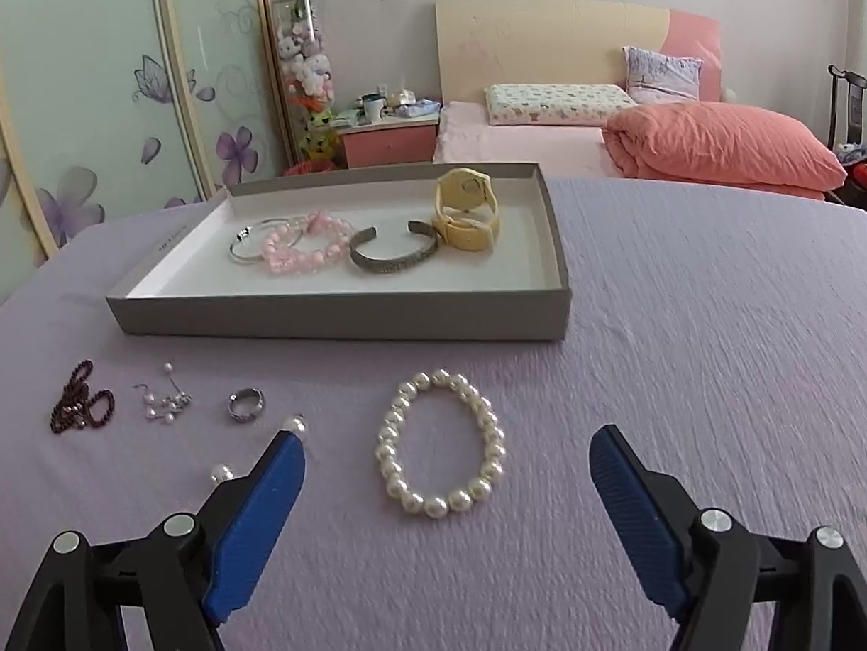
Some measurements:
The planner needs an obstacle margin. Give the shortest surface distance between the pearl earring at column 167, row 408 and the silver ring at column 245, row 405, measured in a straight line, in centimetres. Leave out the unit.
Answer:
2.8
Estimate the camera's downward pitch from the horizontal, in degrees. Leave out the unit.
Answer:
40
